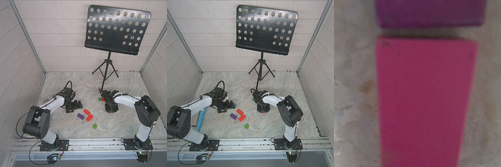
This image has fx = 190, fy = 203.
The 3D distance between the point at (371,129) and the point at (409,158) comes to 0.02 meters.
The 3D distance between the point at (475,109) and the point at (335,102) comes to 0.06 meters.
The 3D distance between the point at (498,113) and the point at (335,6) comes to 0.07 meters.
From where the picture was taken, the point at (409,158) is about 0.06 meters away.
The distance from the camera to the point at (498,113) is 0.08 meters.
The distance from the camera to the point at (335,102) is 0.07 meters.
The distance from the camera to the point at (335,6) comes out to 0.06 meters.
